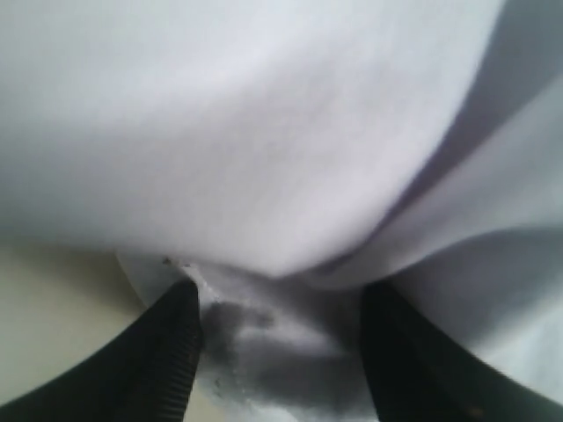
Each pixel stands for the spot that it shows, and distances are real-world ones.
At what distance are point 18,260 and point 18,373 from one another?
0.036 metres

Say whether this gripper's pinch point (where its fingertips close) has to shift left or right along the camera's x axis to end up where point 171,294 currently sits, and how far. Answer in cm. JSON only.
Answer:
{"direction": "left", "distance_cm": 2.8}

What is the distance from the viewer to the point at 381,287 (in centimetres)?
11.2

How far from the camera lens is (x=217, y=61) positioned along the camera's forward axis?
0.112 meters

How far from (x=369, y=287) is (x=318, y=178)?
3.2 centimetres

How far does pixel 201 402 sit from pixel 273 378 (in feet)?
0.102

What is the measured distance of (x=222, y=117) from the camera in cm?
11.4

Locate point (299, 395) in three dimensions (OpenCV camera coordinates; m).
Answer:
(0.005, 0.055, 0.118)

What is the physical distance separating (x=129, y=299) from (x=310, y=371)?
5.6 cm

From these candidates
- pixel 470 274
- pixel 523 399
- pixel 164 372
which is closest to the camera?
pixel 523 399

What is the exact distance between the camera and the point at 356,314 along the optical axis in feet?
0.389

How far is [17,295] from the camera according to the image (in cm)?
12.7

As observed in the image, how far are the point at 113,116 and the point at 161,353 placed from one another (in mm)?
62

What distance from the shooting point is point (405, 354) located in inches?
3.44

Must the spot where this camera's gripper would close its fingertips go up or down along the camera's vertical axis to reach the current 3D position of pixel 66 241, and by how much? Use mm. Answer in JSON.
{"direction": "up", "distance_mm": 20}

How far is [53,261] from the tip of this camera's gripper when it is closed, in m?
0.068

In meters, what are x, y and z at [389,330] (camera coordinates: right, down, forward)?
(0.024, 0.030, 0.097)

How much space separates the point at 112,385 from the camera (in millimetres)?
70

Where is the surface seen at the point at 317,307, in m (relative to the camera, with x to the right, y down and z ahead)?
(0.010, 0.031, 0.119)

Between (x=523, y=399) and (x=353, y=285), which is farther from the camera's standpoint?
(x=353, y=285)

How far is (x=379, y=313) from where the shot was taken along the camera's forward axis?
0.103m

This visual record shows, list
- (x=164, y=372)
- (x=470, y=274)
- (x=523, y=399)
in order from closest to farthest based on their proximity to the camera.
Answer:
(x=523, y=399), (x=164, y=372), (x=470, y=274)

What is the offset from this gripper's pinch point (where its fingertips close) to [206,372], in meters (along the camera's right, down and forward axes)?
(-0.022, 0.016, 0.001)

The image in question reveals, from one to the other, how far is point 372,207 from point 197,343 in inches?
2.31

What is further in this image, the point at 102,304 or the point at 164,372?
the point at 102,304

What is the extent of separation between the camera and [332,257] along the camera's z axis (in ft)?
0.387
